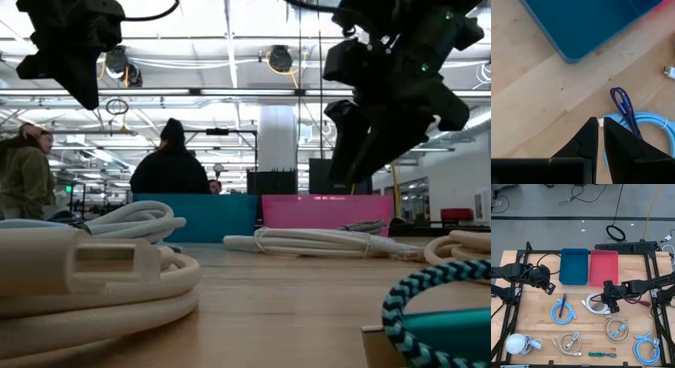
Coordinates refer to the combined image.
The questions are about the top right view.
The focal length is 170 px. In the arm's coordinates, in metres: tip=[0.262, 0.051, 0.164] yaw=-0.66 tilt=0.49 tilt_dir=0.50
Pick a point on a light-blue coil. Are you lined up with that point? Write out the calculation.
Light-blue coil: at (665, 134)
Spot straight below the gripper: (569, 114)
Offset right in the image: about 0.175 m
Offset up in the image: about -0.038 m
Image right, in the arm's axes = (cos(yaw), sin(yaw)) = (cos(-0.66), sin(-0.66)) = (0.790, -0.613)
Image up, in the arm's axes = (-sin(yaw), cos(yaw)) = (0.613, 0.790)
Move = offset right * image right + offset up * image up = 0.175 * (0.790, -0.613) + (-0.038) * (0.613, 0.790) = (0.115, -0.137) m
Target = tip + move = (0.262, 0.051) + (0.115, -0.137) = (0.377, -0.086) m
Distance to move = sqrt(0.115^2 + (-0.137)^2) = 0.179 m
Lined up (within 0.02 m)? 0.179 >= 0.02, so no
